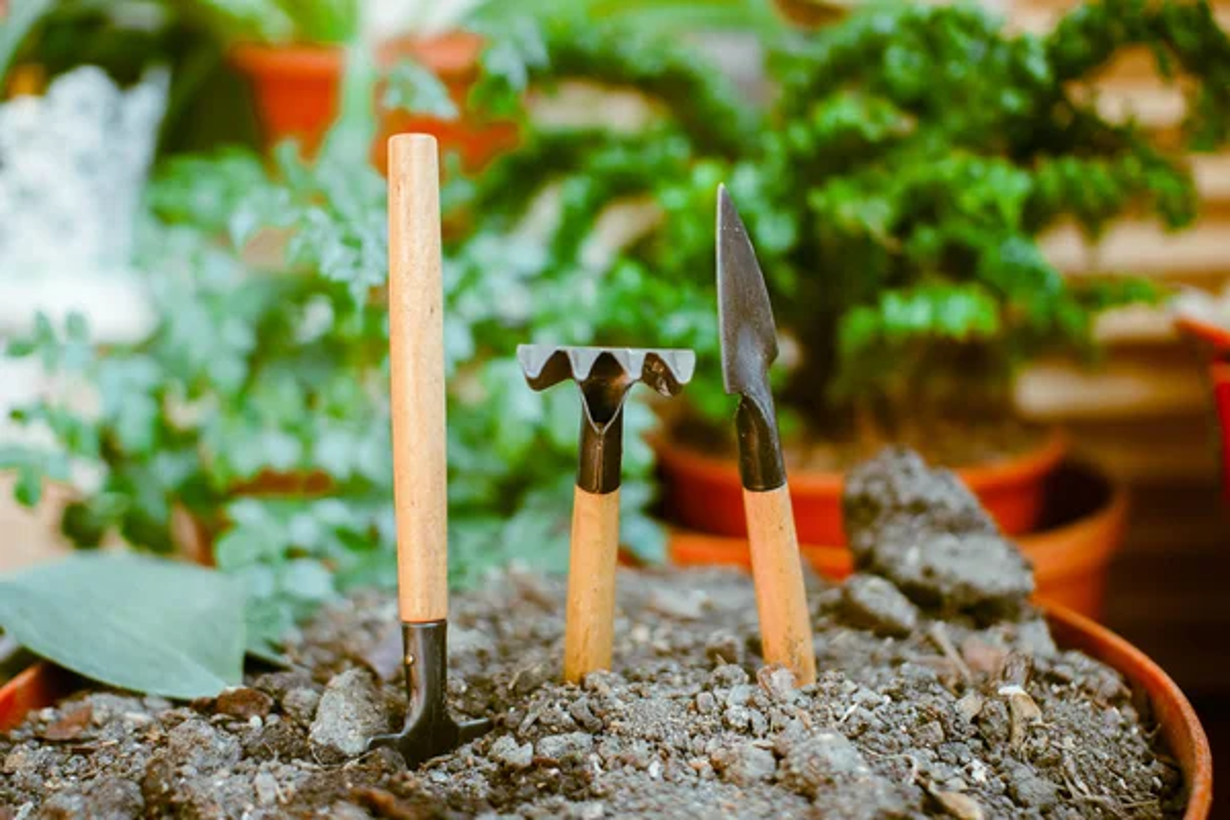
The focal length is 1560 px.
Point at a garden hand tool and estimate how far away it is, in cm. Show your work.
Location: (419, 454)
Opposite edges: (413, 134), (425, 755)
Size in the image = √((425 - 413)² + (755 - 134)²) = 621 px
Real size ≈ 15.3 cm
Depth = focal length · real size / size in the image = 1560 · 15.3 / 621 = 38.4 cm
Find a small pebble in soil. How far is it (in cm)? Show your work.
Location: (349, 714)
Opposite edges: (335, 749), (365, 671)
Size in the image = √((365 - 335)² + (749 - 671)²) = 84 px
Real size ≈ 2.2 cm
Depth = focal length · real size / size in the image = 1560 · 2.2 / 84 = 40.9 cm
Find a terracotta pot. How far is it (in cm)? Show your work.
Location: (1048, 550)
Opposite edges: (671, 558), (1122, 534)
Size in the image = √((1122 - 671)² + (558 - 534)²) = 452 px
Real size ≈ 16.7 cm
Depth = focal length · real size / size in the image = 1560 · 16.7 / 452 = 57.6 cm
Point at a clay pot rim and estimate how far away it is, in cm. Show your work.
Location: (835, 478)
Opposite edges: (654, 449), (1052, 466)
Size in the image = √((1052 - 654)² + (466 - 449)²) = 398 px
Real size ≈ 15.1 cm
Depth = focal length · real size / size in the image = 1560 · 15.1 / 398 = 59.2 cm
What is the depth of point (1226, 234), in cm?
71.0
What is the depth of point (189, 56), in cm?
70.7
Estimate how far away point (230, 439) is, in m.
0.55
